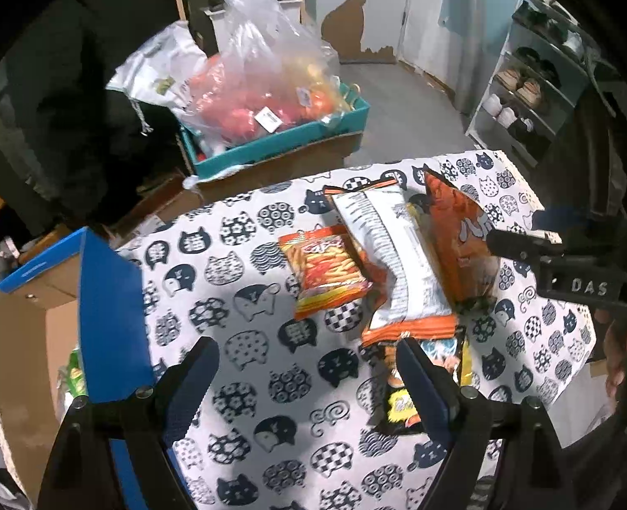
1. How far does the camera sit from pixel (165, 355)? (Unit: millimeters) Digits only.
211
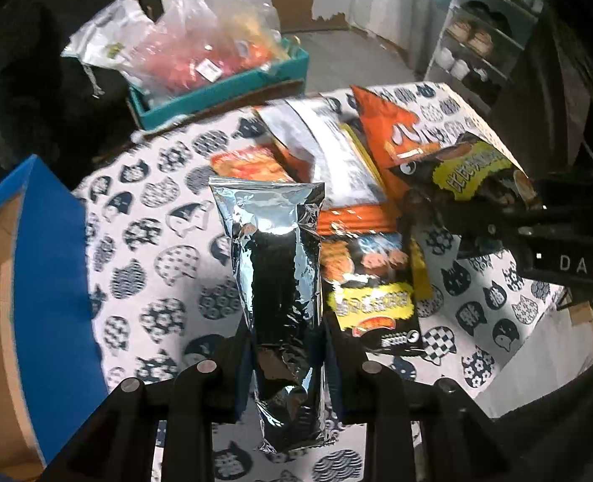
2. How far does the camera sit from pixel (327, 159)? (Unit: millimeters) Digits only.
179
